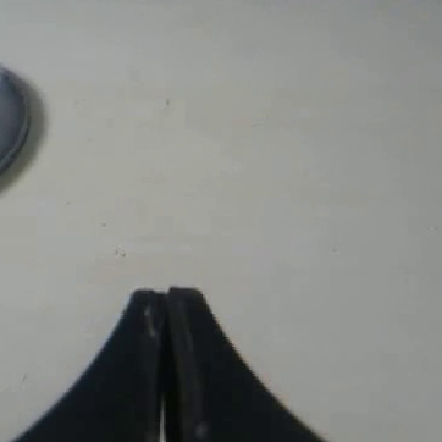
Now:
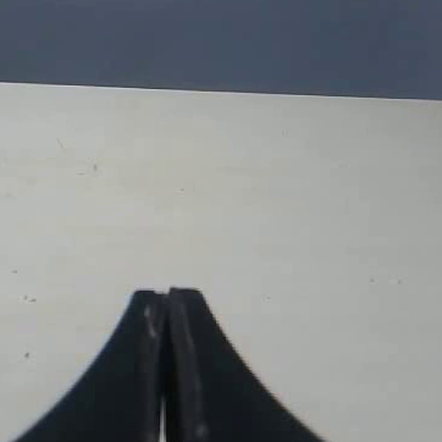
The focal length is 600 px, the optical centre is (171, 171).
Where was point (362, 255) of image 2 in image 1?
[431, 203]
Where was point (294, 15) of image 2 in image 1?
out of view
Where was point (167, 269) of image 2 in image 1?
[242, 222]
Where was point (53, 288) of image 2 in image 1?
[139, 244]
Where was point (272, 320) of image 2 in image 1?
[340, 277]
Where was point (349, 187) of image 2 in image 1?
[425, 119]
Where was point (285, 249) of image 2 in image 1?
[354, 197]
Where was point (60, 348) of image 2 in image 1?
hidden
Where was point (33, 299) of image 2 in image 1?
[123, 255]
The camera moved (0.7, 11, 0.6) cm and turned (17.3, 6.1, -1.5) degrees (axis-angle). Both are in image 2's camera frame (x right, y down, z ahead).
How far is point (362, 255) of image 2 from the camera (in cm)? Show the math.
Same point in image 1: (431, 203)
Lens distortion: small
Corrected for the turn = (431, 203) rotated by (-17.3, -6.1, 1.5) degrees = (369, 395)
Disparity in y = 395 - 255 = 140 px
Pixels from centre = 395 - 171 = 224 px
Depth = (focal length * move down - pixels from centre * move ahead) / disparity = (600 * 11 - 224 * 0.6) / 140 = (6600 - 134.4) / 140 = 6465.6 / 140 = 46.2 cm
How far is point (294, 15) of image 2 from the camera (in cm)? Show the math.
Same point in image 1: out of view, so can't triangulate
Depth ≈ 90.7 cm
